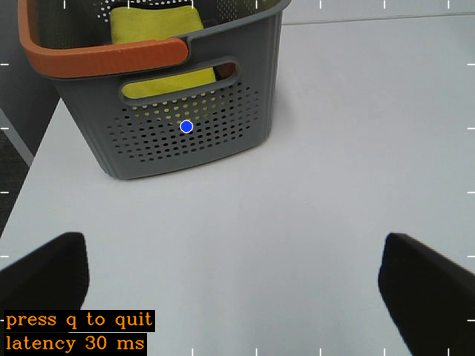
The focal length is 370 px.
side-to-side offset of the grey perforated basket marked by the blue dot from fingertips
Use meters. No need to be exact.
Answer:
0.05 m to the left
